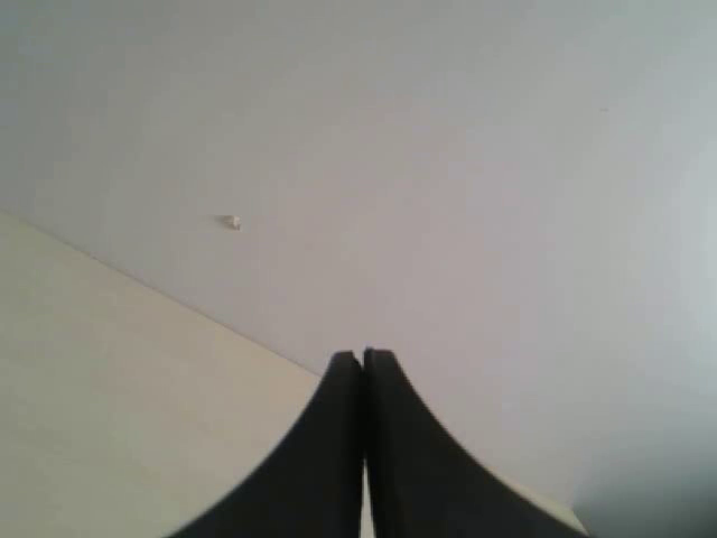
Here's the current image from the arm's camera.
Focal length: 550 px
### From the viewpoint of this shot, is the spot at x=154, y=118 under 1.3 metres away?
yes

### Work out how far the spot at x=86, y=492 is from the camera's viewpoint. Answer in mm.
362 millimetres from the camera.

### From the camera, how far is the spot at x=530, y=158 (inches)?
26.9 inches, roughly.

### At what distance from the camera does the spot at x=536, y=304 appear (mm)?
Depth: 775 millimetres.

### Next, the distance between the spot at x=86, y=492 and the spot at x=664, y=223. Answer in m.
The distance is about 0.761 metres.

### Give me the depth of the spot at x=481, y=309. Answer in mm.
The depth is 753 millimetres.

